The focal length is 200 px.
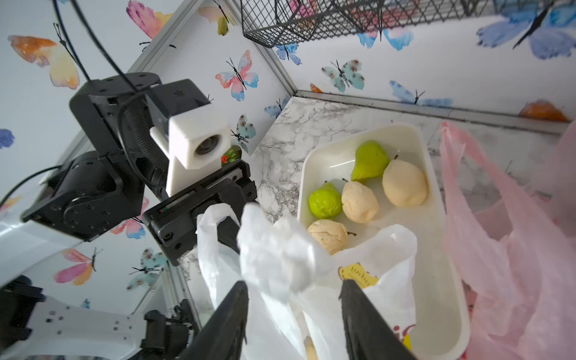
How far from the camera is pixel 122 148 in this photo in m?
0.19

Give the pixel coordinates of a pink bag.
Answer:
(498, 233)

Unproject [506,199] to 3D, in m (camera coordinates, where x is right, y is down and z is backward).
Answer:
(0.216, 0.019, -0.201)

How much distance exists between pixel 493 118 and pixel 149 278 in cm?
105.1

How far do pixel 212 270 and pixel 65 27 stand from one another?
2.145 ft

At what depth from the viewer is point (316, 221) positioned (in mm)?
409

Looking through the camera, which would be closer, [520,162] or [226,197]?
[226,197]

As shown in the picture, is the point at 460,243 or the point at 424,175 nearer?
the point at 460,243

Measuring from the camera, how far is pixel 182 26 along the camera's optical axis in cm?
53.2

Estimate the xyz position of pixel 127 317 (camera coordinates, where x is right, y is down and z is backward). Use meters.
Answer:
(-0.327, 0.260, -0.404)

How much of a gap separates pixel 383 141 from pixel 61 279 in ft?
3.03

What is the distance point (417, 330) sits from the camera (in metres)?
0.30

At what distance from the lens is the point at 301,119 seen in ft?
2.23

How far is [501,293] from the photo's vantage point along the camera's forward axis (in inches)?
7.55

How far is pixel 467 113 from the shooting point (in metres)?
0.40

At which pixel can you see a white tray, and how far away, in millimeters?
(435, 281), 313 millimeters

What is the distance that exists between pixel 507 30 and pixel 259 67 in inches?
24.62

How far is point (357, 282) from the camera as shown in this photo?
205mm

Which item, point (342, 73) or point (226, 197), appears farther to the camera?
point (342, 73)
